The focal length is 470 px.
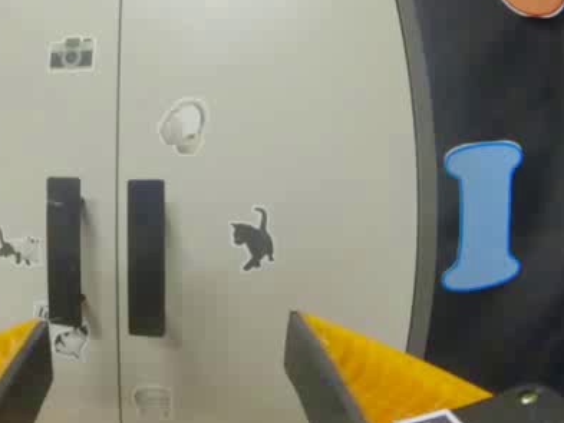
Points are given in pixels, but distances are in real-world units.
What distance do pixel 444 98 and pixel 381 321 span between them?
23.55 inches

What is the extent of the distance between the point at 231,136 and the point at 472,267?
67.2cm

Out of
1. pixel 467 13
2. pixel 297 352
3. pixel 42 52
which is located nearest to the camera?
pixel 297 352

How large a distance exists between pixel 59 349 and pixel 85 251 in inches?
4.67

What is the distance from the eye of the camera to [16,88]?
1.215 ft

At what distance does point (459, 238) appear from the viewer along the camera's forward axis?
33.48 inches

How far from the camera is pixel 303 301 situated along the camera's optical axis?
0.38m

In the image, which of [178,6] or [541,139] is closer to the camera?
[178,6]

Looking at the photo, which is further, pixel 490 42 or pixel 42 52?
pixel 490 42

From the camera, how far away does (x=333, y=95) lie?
0.37 m

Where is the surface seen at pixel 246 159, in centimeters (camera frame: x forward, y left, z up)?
(37.6, 2.9, 4.8)

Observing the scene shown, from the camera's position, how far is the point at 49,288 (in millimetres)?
352

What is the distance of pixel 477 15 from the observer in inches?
31.21

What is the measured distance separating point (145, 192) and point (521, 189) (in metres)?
0.76

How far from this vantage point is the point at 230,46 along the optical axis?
0.37 meters

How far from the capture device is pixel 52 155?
1.233 feet

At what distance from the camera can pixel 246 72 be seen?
37.2 centimetres

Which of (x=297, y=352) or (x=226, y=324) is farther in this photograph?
(x=226, y=324)

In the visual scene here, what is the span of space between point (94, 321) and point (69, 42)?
304 millimetres

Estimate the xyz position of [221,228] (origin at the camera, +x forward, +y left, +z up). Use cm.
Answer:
(37.9, 4.9, -1.7)

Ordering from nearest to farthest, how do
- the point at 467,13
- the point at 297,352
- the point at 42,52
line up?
1. the point at 297,352
2. the point at 42,52
3. the point at 467,13

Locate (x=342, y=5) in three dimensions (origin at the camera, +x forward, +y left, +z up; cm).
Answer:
(36.9, -6.3, 20.2)

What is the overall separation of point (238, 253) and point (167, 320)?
9.4 cm
